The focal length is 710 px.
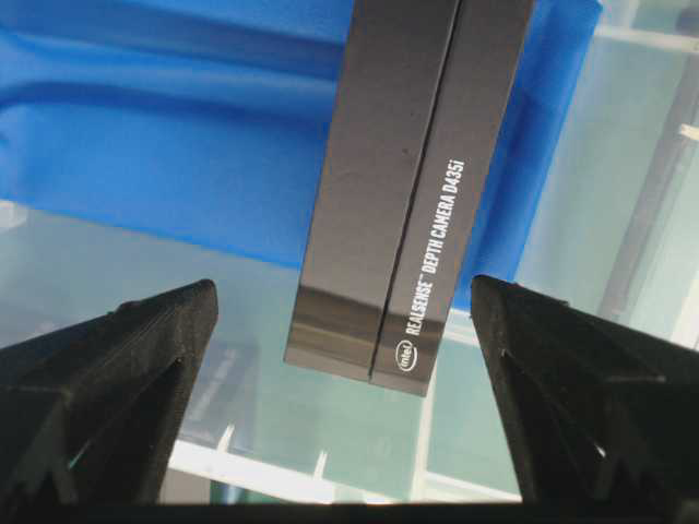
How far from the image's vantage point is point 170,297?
13.6 cm

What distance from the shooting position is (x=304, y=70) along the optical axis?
0.30 m

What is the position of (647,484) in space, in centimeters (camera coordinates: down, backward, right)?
(2.5, -8.4, 3.5)

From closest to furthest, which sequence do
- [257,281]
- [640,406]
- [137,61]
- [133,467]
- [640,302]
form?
[640,406] < [133,467] < [640,302] < [137,61] < [257,281]

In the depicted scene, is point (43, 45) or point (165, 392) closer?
point (165, 392)

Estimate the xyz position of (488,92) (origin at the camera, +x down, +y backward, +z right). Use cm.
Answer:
(-5.4, -21.2, 4.3)

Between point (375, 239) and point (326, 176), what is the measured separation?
0.085 ft

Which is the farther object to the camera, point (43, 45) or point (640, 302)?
point (43, 45)

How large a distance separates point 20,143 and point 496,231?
22.3 cm

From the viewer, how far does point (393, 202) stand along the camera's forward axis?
0.23 metres

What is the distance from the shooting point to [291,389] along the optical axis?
0.30 m

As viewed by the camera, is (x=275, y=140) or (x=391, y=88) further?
(x=275, y=140)

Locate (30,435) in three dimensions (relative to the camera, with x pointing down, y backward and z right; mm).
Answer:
(19, -83, -37)

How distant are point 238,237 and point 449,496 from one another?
16.0 cm

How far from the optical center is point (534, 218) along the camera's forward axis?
0.35 meters

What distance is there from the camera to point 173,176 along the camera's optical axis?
12.86 inches

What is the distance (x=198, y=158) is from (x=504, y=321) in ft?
0.72

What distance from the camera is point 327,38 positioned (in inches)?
11.69

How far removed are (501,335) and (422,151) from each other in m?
0.10

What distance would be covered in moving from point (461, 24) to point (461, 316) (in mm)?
169

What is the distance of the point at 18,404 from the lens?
0.287 feet

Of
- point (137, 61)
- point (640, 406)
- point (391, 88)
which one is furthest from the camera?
point (137, 61)

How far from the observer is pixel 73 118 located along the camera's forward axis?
0.32m
